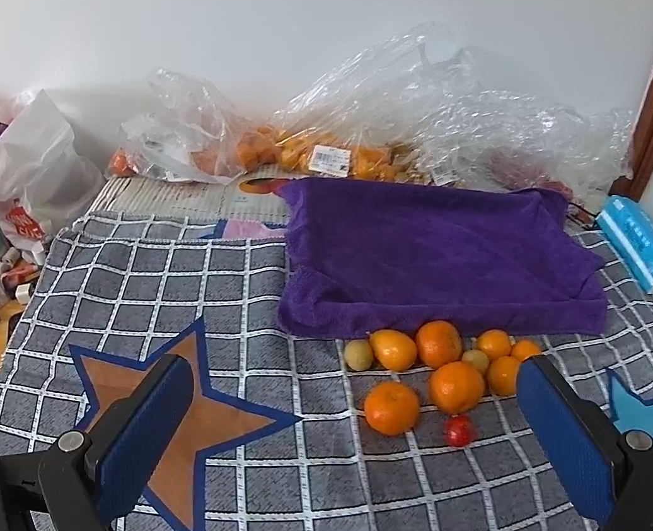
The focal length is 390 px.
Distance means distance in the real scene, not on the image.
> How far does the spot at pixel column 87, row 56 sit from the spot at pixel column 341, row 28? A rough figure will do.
41 cm
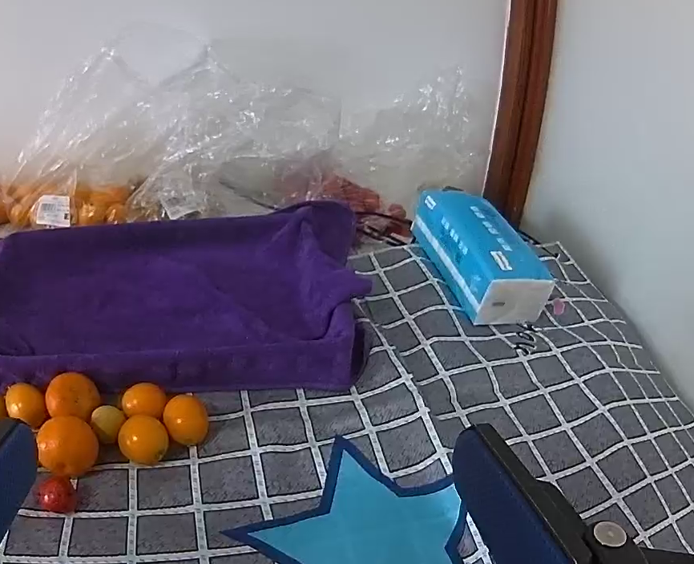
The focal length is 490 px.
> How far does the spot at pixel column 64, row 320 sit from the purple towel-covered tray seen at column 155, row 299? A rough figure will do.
9 cm
